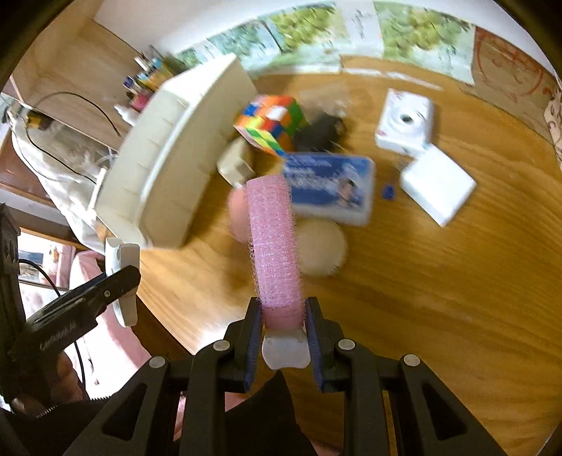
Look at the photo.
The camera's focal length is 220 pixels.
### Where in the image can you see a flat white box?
(437, 184)

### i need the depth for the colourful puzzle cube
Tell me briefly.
Depth: 19.9 centimeters.

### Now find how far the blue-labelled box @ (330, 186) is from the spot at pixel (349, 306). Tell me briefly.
I get 10.9 centimeters.

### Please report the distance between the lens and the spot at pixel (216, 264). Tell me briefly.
I'd estimate 25.5 centimeters.

